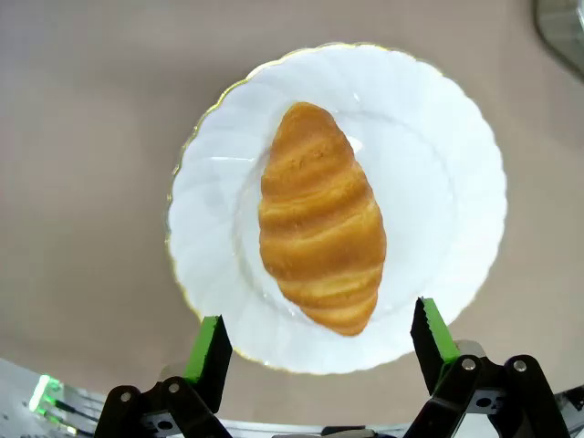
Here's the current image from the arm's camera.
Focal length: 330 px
Which of the two, the spot at (474, 109) or the spot at (508, 363), is further from the camera?

The spot at (474, 109)

Please identify which of the spot at (354, 287) and the spot at (414, 326) is nearest the camera.

The spot at (414, 326)

What is the distance between the camera and the spot at (83, 152) in inches?

6.7 inches

Distance of the spot at (371, 296) from the lens in inches?

7.4 inches

Can you tell how far the spot at (42, 70) is from the camera in inches?

5.8 inches

How far off is the spot at (42, 70) from the spot at (371, 296) in inches?

9.7 inches

